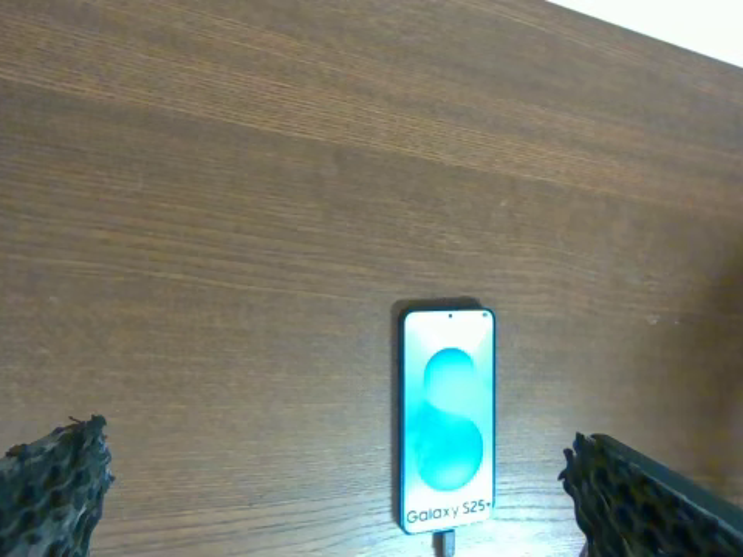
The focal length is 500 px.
Say whether the arm needs to shift left or right to align with the phone near column 445, row 334.
Right.
Looking down the gripper's axis, how far ahead of the tips is the phone near column 445, row 334?
~23.4cm.
